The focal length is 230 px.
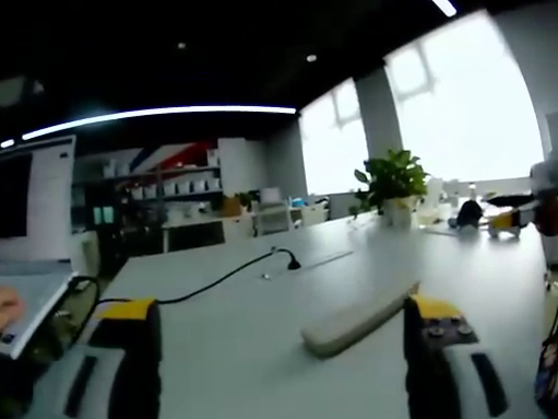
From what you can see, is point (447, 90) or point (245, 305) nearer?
point (245, 305)

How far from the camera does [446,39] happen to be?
5.065 ft

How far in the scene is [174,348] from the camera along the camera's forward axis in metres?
0.270

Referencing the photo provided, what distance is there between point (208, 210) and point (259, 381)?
3162mm

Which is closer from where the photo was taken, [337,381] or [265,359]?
[337,381]

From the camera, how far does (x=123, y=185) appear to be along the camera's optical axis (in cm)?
416.2

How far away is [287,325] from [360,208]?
85.8 centimetres

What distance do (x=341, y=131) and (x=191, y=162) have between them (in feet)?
11.107

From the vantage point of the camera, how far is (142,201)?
4265 mm

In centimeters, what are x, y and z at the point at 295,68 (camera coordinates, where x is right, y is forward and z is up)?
(25.1, 313.4, 223.1)

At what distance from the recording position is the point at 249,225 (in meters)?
3.117

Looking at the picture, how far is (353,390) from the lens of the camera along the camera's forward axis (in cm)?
17.1

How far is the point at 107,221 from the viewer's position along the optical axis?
9.633 feet

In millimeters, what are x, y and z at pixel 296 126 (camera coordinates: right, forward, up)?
(372, 4696, 1785)

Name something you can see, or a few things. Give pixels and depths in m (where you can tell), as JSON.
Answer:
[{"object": "white table", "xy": [256, 380], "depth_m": 0.209}, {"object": "laptop", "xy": [22, 258]}, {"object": "black cable", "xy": [204, 289]}, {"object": "potted plant", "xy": [392, 185], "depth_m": 0.974}, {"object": "cutlery case", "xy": [359, 322], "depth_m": 0.264}]

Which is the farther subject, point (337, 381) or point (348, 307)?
point (348, 307)

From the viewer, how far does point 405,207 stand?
34.84 inches

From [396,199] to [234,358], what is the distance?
91.8cm
